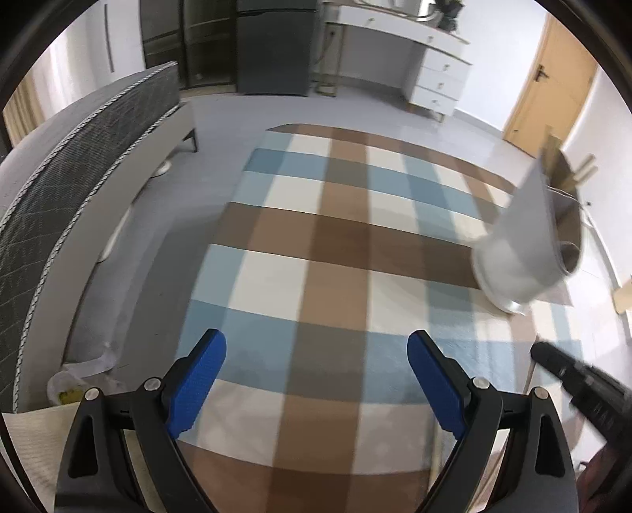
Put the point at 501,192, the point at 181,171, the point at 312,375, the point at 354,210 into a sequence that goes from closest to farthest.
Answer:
the point at 312,375, the point at 354,210, the point at 501,192, the point at 181,171

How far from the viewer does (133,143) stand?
51.2 cm

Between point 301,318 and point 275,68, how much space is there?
5.349 feet

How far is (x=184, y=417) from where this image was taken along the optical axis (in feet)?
0.212

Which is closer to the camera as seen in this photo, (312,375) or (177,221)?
(312,375)

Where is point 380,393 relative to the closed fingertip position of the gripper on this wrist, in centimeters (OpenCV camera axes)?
(5.4, 6.9, 4.9)

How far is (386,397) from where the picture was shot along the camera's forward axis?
0.584 ft

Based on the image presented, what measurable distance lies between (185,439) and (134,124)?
31.58 inches

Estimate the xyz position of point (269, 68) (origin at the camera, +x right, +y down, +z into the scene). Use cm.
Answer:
(-29.0, -127.9, 113.5)

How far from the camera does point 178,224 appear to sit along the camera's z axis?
0.681m

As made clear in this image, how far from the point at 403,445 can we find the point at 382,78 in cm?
226.8

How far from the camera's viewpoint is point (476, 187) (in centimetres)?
36.1

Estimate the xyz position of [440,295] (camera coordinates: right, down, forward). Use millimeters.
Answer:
(134, 28, 235)

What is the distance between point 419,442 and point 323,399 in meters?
0.097

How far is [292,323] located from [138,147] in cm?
73.1

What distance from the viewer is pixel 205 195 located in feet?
2.481

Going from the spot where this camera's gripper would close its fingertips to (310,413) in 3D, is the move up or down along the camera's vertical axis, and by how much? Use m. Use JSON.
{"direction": "down", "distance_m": 0.079}

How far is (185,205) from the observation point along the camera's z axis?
72.5cm

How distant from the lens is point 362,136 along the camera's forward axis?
0.393 m

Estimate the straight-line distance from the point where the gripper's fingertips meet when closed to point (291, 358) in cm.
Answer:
7.4

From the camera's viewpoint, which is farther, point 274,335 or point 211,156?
point 211,156

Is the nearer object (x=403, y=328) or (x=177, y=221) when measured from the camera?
(x=403, y=328)

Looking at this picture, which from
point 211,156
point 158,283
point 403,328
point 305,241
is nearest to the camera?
point 403,328

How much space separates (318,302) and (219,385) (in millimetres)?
115

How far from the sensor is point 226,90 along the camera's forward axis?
132.0 centimetres

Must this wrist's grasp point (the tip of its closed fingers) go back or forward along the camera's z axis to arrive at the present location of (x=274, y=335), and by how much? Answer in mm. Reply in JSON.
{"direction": "forward", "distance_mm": 69}

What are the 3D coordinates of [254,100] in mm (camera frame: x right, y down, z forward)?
(-387, -1079, 1250)
